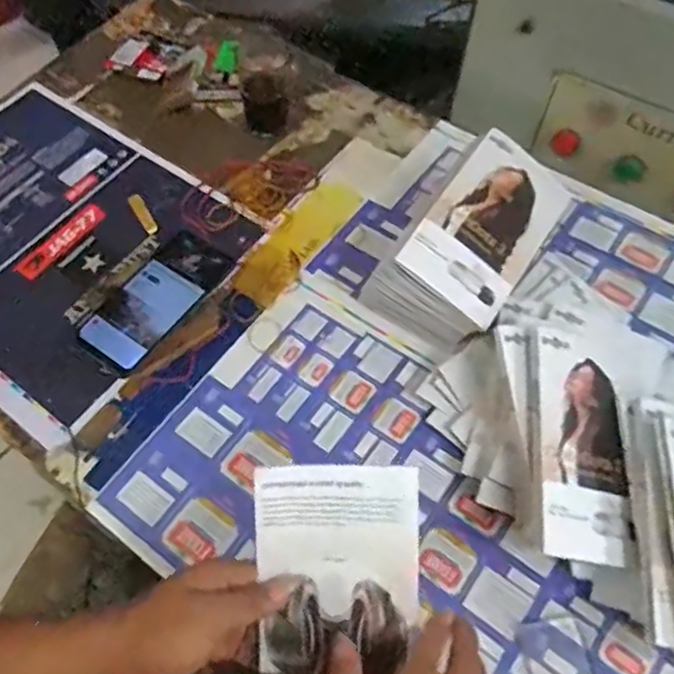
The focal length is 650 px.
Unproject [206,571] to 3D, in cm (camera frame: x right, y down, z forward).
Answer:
(-8.5, 14.9, 40.3)

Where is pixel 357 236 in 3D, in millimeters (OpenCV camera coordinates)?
(18, -108, 707)

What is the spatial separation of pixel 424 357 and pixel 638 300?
0.227 meters

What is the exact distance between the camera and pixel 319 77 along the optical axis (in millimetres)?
845

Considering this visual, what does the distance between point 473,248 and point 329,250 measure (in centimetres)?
17.1

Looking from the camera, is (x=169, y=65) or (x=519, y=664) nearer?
(x=519, y=664)

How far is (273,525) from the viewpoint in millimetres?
408

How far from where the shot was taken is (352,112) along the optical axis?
817 mm

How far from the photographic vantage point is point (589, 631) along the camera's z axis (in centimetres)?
52.4

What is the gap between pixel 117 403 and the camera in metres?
0.602

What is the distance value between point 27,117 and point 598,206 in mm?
693

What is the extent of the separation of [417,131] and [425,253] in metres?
0.290

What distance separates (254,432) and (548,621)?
28.4cm

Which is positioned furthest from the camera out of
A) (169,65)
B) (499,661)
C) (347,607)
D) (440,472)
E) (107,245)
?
(169,65)

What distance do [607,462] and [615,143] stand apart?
408mm

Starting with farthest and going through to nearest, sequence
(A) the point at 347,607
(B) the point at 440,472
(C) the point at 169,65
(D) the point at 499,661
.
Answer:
(C) the point at 169,65 → (B) the point at 440,472 → (D) the point at 499,661 → (A) the point at 347,607

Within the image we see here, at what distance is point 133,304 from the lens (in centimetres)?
59.4

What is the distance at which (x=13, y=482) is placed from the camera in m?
1.320

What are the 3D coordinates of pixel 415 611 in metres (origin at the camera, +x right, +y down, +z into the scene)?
(0.047, 0.173, 0.414)

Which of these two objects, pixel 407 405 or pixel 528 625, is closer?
pixel 528 625

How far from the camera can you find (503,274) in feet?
1.965

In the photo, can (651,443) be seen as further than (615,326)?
No

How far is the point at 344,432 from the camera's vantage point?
0.598 metres
